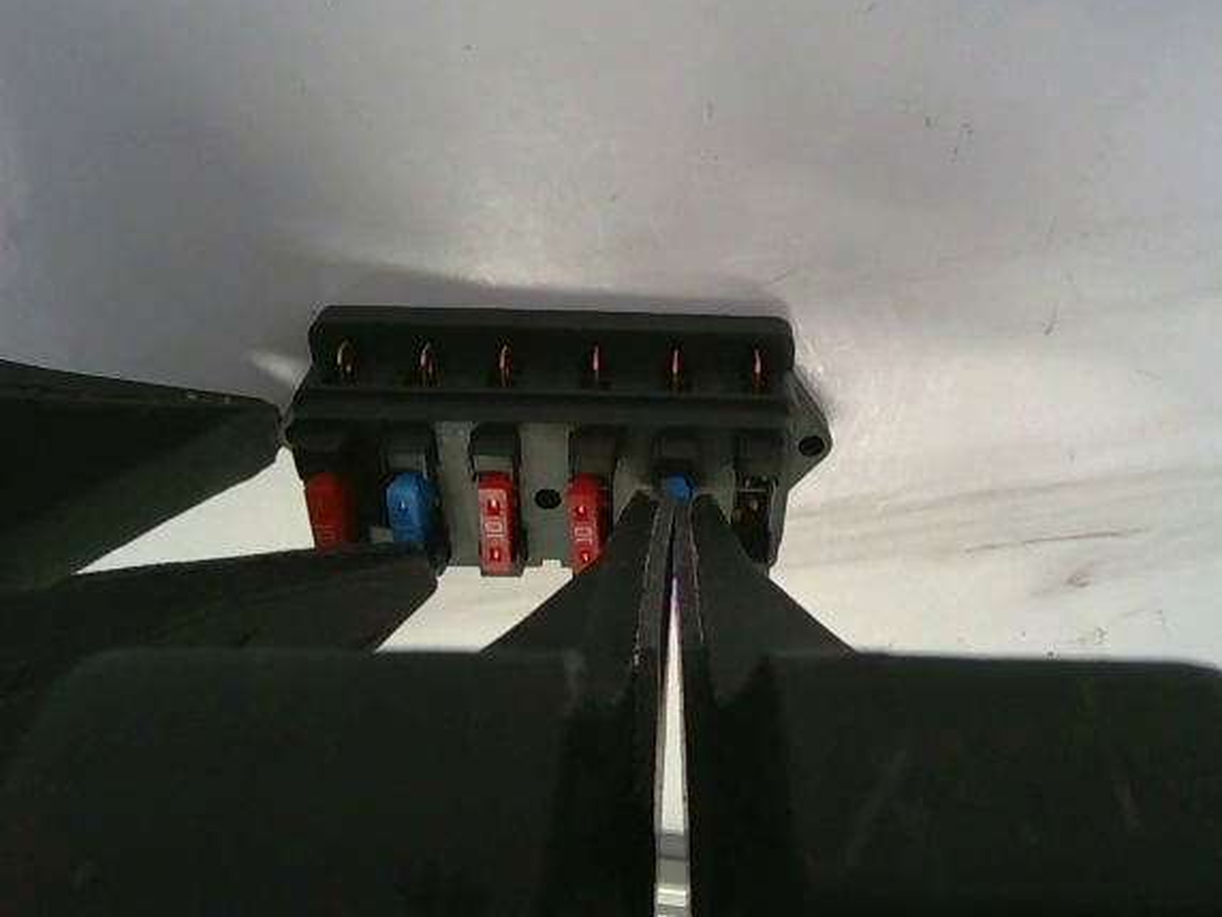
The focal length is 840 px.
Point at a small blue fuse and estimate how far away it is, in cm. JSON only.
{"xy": [411, 499], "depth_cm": 14.5}
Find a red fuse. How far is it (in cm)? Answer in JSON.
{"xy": [496, 488], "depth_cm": 14.5}
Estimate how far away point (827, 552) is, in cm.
20.7
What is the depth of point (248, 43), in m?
0.139
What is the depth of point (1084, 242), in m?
0.164
